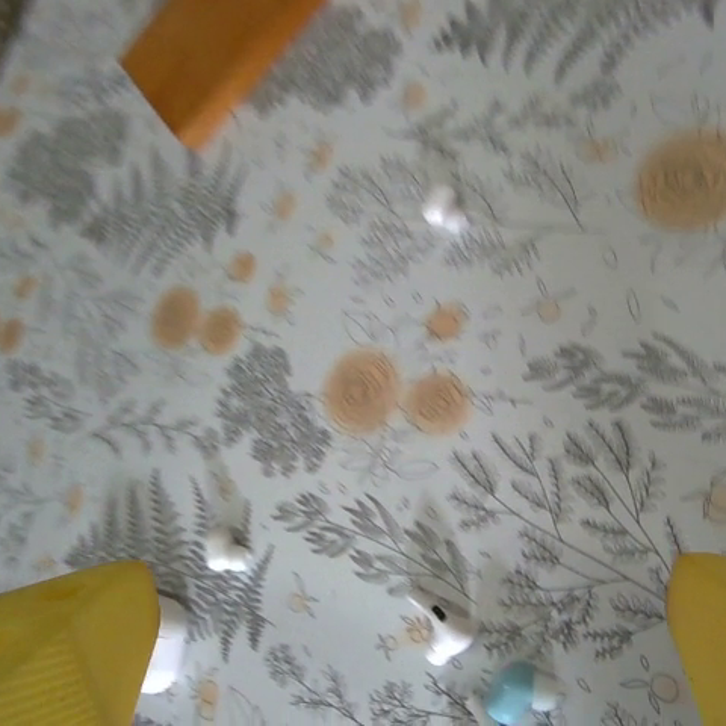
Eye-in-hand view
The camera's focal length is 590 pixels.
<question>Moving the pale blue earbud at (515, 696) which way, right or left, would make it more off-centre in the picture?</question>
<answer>right</answer>
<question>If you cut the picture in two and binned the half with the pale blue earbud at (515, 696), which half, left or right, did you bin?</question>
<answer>right</answer>
